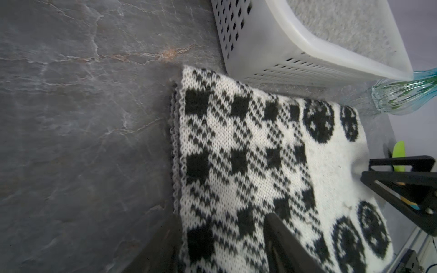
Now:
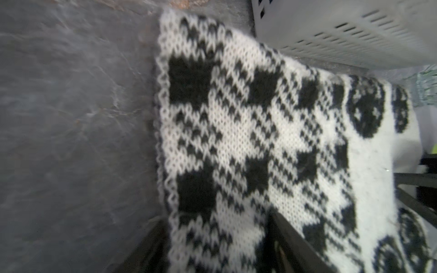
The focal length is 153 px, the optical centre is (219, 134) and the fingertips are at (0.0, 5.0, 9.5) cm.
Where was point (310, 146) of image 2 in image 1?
[275, 145]
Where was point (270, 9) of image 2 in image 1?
[232, 54]
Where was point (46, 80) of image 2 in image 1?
[79, 111]
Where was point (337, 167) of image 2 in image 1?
[296, 161]
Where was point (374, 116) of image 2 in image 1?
[326, 128]
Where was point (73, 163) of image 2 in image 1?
[96, 167]
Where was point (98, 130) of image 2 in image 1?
[113, 144]
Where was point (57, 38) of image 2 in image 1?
[86, 84]
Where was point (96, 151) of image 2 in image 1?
[111, 159]
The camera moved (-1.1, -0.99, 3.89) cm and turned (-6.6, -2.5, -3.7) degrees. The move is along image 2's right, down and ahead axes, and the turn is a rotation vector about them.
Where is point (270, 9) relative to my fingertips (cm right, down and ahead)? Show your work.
Same point in image 1: (232, 54)
Lens distortion: small
Without the rotation = (232, 54) rotated by (6.6, 2.5, 3.7) degrees = (246, 31)
Disparity in x = 246 − 270 = -24 px
Pixels from centre = 246 − 219 = 27 px
Depth = (focal length × move right − pixels from centre × move ahead) / disparity = (153 × (-1.1) − 27 × 3.89) / (-24) = (-168.3 − 105.03) / (-24) = -273.33 / (-24) = 11.4 cm
Right of the camera ≈ 3.8 cm
Down from the camera ≈ -8.7 cm
From the fingertips = (right, down, depth) − fingertips = (3.8, -8.7, 11.4) − (0.0, 5.0, 9.5) = (3.8, -13.7, 1.9) cm
Between the fingers? no
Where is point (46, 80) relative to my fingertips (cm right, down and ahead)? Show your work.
Same point in image 1: (79, 111)
Lens distortion: small
Without the rotation = (79, 111) rotated by (6.6, 2.5, 3.7) degrees = (90, 85)
Disparity in x = 90 − 46 = 44 px
Pixels from centre = 90 − 219 = -129 px
Depth = (focal length × move right − pixels from centre × move ahead) / disparity = (153 × (-1.1) − (-129) × 3.89) / 44 = (-168.3 − (-501.81)) / 44 = 333.51 / 44 = 7.6 cm
Right of the camera ≈ -8.6 cm
Down from the camera ≈ -2.5 cm
From the fingertips = (right, down, depth) − fingertips = (-8.6, -2.5, 7.6) − (0.0, 5.0, 9.5) = (-8.6, -7.5, -1.9) cm
Between the fingers? no
